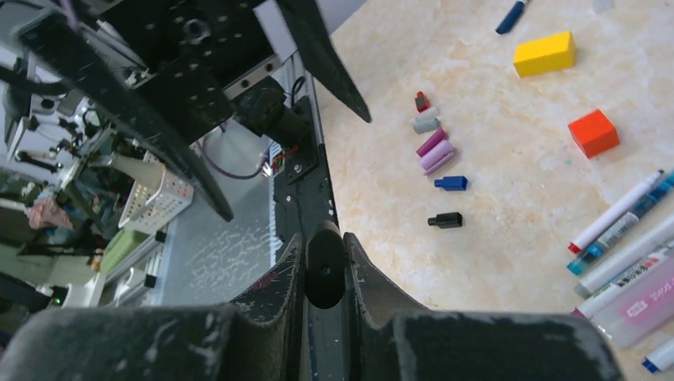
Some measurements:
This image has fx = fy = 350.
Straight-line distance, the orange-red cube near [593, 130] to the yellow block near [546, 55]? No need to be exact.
Looks like 11 centimeters.
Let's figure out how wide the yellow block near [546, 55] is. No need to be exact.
That'd be about 3 centimeters.
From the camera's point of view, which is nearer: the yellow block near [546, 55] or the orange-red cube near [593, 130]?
The orange-red cube is closer to the camera.
